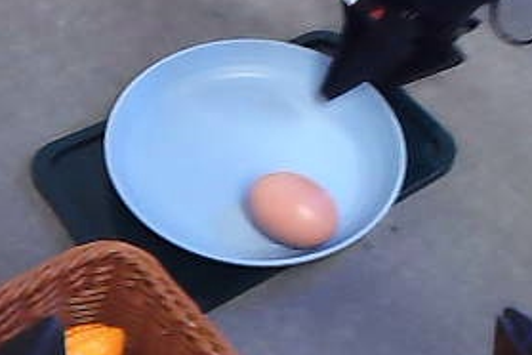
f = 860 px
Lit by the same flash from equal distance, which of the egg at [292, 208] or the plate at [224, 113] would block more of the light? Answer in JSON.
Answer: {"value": "the plate"}
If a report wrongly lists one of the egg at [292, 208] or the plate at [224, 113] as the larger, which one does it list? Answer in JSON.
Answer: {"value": "the egg"}
